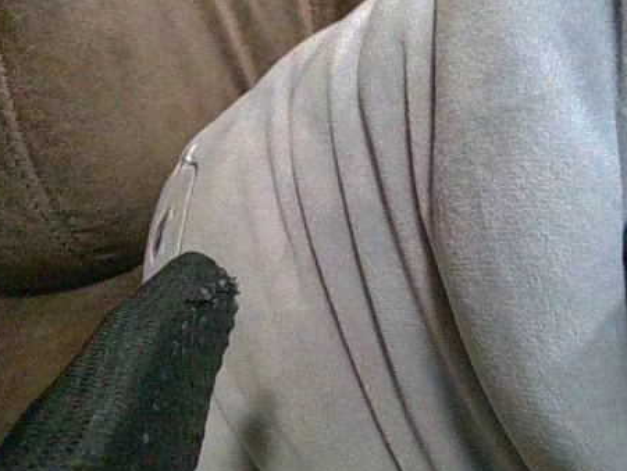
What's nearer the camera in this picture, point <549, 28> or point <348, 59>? Point <549, 28>.
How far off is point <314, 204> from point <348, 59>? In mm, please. 37 millimetres.
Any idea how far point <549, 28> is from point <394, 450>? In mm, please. 90 millimetres.
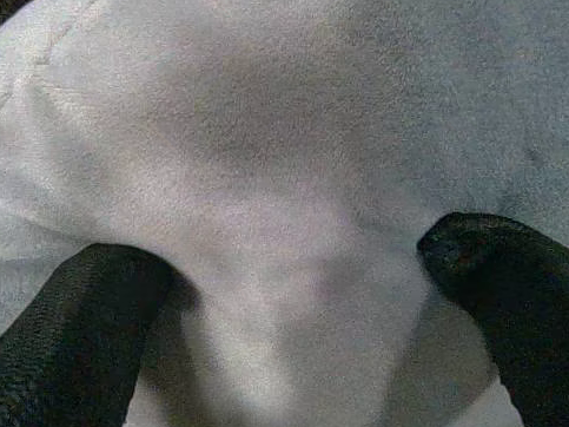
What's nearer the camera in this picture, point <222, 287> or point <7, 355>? Point <7, 355>.
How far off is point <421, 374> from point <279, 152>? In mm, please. 60 millimetres.
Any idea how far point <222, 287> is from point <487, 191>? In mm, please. 53 millimetres.
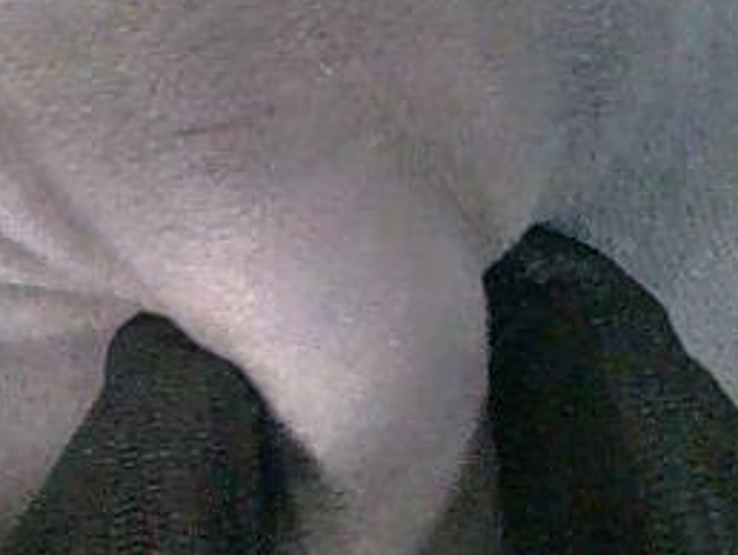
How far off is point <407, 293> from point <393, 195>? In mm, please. 7 millimetres.
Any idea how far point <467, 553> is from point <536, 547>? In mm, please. 9 millimetres.
